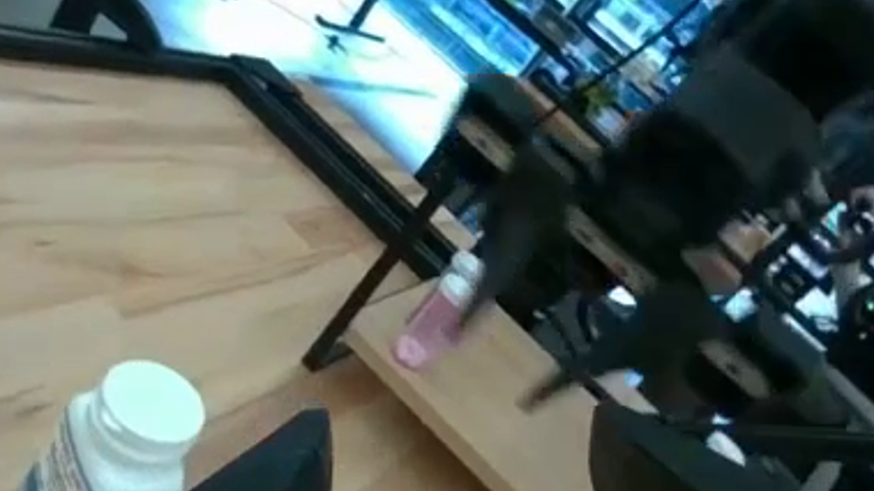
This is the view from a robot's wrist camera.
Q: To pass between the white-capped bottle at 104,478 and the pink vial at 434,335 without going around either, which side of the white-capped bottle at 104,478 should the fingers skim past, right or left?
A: right
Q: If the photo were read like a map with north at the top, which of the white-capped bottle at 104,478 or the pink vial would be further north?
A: the pink vial
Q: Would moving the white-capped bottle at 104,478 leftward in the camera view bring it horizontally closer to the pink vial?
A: no
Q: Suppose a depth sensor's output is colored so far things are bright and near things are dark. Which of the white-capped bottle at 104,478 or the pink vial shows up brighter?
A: the pink vial
